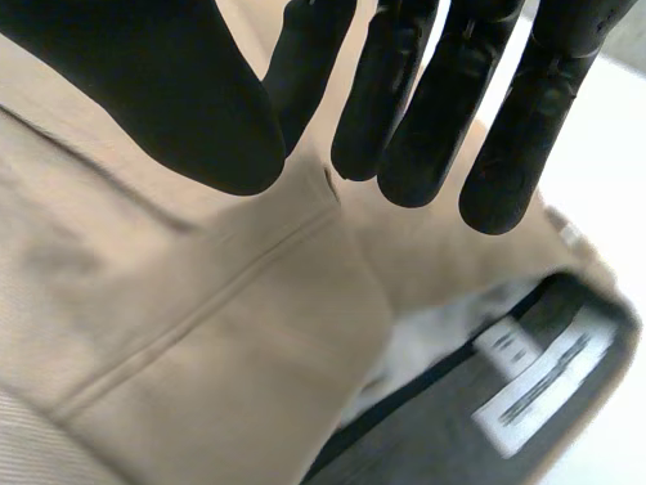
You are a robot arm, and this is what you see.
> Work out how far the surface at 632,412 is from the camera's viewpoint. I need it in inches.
Around 11.8 inches.
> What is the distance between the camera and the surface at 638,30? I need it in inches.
Around 20.9 inches.
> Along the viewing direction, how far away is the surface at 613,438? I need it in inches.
Around 11.4 inches.
